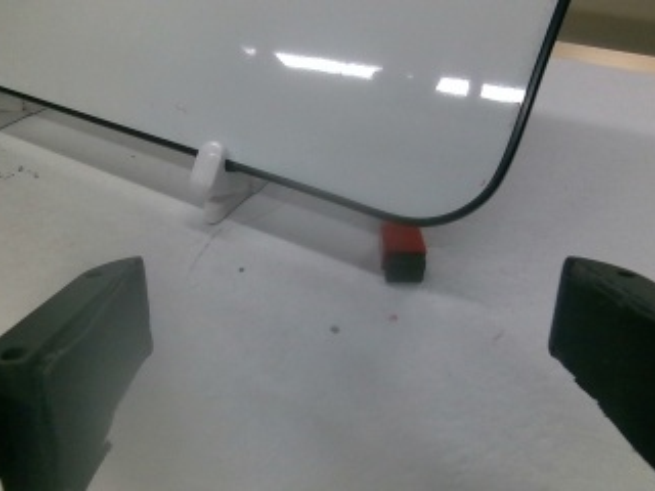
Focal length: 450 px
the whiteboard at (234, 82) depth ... 18.2 cm
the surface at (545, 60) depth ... 14.4 cm
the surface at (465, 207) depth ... 15.3 cm
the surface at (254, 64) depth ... 17.8 cm
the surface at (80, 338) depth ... 6.5 cm
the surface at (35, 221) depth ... 19.5 cm
